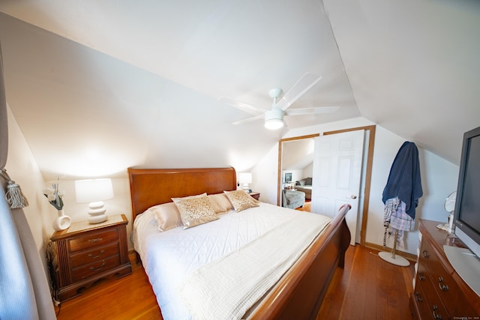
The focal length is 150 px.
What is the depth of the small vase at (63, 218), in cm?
168.9
